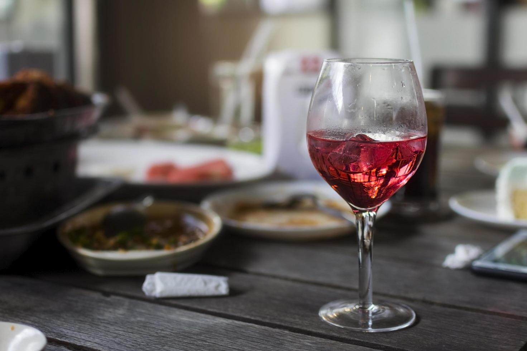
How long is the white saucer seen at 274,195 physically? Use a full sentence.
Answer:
The overall length of the white saucer seen at 274,195 works out to 18.4 centimeters.
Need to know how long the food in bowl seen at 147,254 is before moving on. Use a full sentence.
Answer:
Measured end to end, the food in bowl seen at 147,254 is approximately 13.2 centimeters.
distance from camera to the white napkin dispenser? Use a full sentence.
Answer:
The distance between the lens and the white napkin dispenser is 105.5 centimeters.
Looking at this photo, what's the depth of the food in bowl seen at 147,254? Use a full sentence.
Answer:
The picture puts the food in bowl seen at 147,254 at a depth of 74.3 centimeters.
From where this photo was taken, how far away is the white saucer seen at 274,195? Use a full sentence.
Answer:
The white saucer seen at 274,195 appears at a camera distance of 96.1 centimeters.
